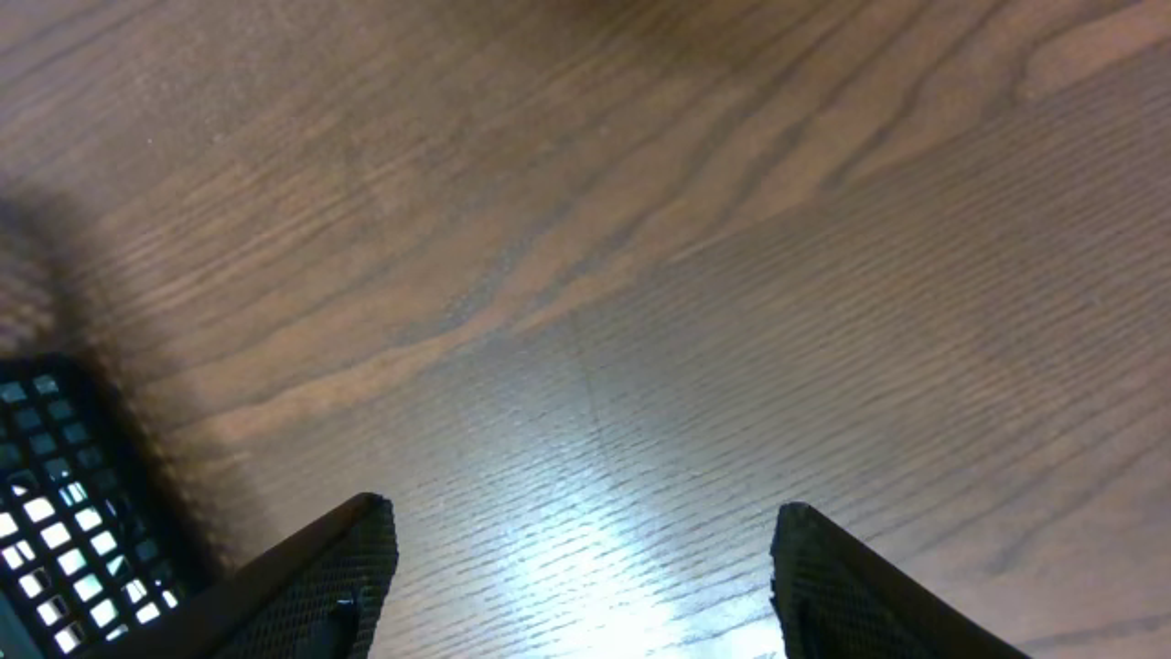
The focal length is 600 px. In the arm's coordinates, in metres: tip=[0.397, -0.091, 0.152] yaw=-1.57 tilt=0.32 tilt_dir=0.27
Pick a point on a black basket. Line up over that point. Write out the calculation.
Black basket: pixel (103, 566)
Spot straight below the gripper: (615, 364)
Error right in the picture ≈ -0.211 m
Error up in the picture ≈ -0.082 m
Picture right, in the arm's axes = (cos(yaw), sin(yaw)) = (cos(-1.57), sin(-1.57)) = (0.001, -1.000)
Picture up, in the arm's axes = (-sin(yaw), cos(yaw)) = (1.000, 0.001)
Move = error right * picture right + error up * picture up = -0.211 * (0.001, -1.000) + (-0.082) * (1.000, 0.001) = (-0.082, 0.211) m
New position = tip + move = (0.397, -0.091) + (-0.082, 0.211) = (0.315, 0.120) m
Length of the move = sqrt((-0.082)^2 + 0.211^2) = 0.226 m
Lined up before moving (within 0.02 m)? 0.226 >= 0.02, so no
